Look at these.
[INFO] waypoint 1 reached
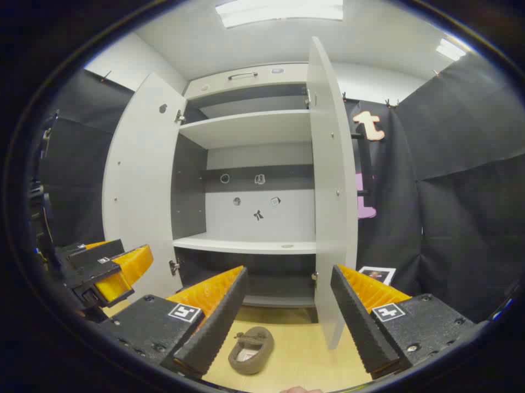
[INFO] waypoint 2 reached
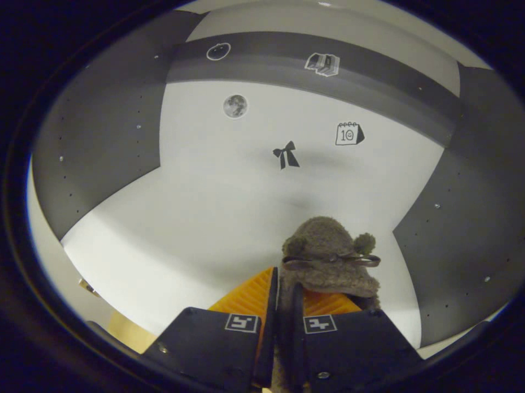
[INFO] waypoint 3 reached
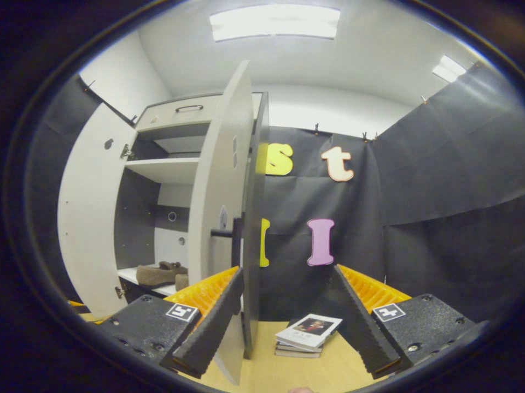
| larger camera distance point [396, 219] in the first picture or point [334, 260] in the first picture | point [396, 219] in the first picture |
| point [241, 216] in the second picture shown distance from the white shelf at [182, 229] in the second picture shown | 9 cm |
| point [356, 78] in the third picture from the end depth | 114 cm |
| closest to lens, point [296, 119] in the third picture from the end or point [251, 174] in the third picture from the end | point [296, 119] in the third picture from the end |
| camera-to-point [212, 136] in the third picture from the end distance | 65 cm |
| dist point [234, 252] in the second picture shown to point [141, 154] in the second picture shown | 26 cm |
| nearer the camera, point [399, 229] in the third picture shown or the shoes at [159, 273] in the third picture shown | the shoes at [159, 273] in the third picture shown |
